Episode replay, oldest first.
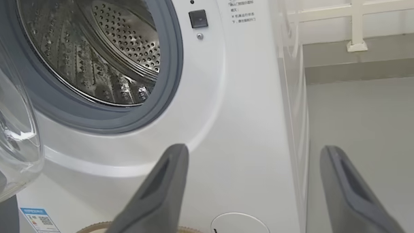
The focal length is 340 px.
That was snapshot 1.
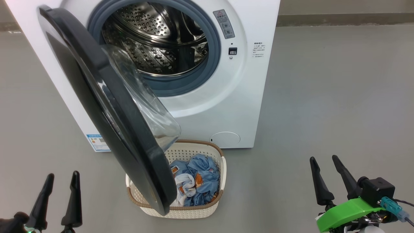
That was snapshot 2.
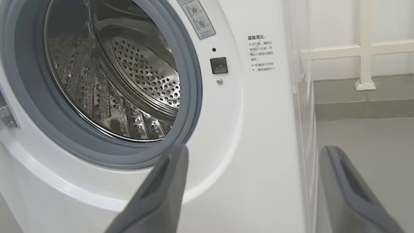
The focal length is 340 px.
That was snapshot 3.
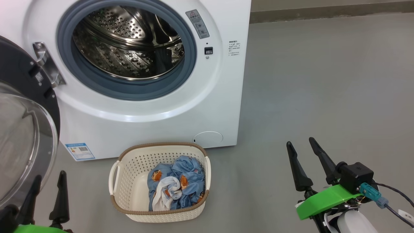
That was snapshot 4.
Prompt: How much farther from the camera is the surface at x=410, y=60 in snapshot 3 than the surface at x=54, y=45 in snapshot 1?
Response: 483 millimetres

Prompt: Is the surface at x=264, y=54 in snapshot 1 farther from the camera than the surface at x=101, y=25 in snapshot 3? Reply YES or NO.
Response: NO

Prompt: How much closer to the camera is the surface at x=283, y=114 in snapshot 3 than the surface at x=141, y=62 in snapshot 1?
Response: 465 millimetres

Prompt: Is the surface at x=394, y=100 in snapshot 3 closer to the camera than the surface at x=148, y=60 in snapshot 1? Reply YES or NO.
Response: NO

